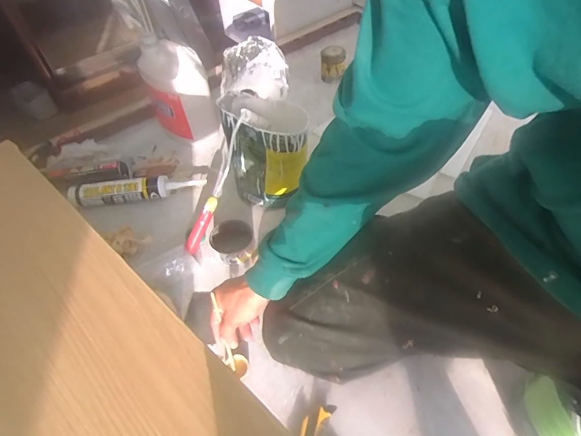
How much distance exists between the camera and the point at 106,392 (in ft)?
0.876

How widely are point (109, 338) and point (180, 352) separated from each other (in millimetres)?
58

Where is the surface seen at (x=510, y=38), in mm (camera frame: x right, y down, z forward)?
(144, -117, 251)

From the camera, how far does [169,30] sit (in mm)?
1759

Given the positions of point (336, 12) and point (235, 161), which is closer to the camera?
point (235, 161)

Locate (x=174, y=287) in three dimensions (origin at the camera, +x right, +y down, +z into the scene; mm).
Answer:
(-218, 131, 724)

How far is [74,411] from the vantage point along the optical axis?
10.19 inches

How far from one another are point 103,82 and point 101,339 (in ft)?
6.363

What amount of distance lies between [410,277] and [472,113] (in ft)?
0.621

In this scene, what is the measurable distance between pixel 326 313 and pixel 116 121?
880mm

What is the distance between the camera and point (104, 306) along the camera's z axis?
31.1cm

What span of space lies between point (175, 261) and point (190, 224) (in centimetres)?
13.5

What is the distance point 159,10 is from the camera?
1699 mm

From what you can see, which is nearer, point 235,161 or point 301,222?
point 301,222

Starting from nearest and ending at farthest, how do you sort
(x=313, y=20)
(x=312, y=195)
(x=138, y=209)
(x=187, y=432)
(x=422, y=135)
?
1. (x=187, y=432)
2. (x=422, y=135)
3. (x=312, y=195)
4. (x=138, y=209)
5. (x=313, y=20)

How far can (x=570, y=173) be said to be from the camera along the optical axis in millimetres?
286

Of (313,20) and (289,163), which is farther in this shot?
(313,20)

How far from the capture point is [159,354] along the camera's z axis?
0.285 metres

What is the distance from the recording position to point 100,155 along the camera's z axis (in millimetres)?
958

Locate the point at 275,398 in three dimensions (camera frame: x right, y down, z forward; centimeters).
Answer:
(-2.4, 28.4, 60.2)

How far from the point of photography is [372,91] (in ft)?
1.107

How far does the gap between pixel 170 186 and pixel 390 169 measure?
607 millimetres

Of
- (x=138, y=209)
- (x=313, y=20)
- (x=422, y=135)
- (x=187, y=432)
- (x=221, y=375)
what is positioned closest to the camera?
(x=187, y=432)
